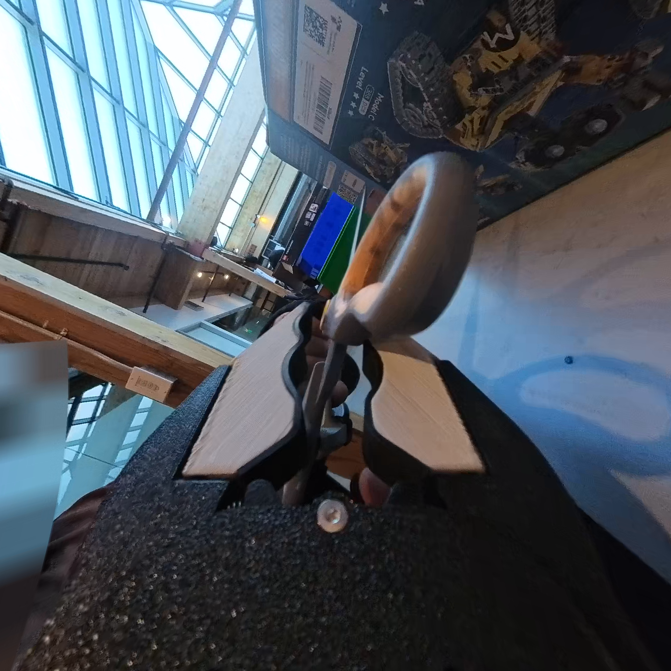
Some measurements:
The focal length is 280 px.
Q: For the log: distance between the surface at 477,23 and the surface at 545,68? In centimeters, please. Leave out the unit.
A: 3.8
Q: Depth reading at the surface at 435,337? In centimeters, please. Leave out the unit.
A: 25.0
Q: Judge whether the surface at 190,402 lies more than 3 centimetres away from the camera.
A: yes
